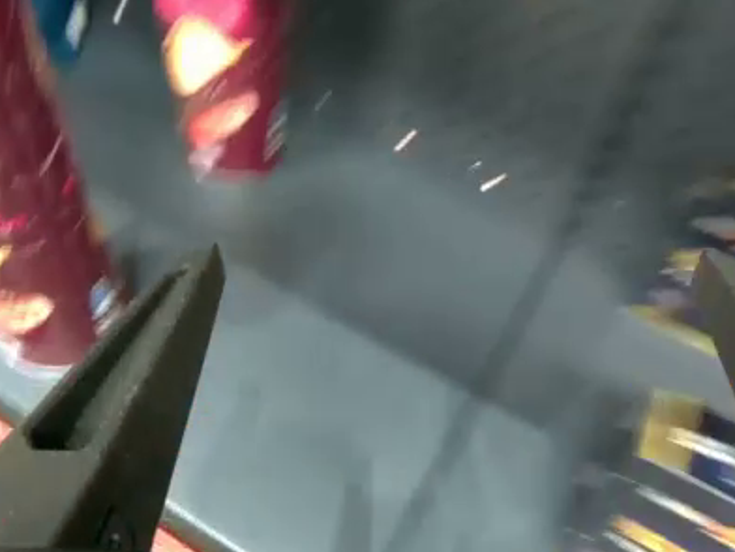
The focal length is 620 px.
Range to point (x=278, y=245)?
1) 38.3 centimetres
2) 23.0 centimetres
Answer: 1
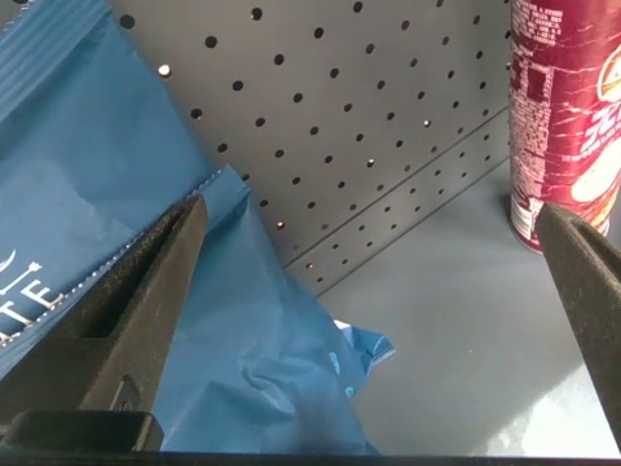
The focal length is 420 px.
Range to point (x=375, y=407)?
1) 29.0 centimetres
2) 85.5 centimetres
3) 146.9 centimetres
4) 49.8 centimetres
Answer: 1
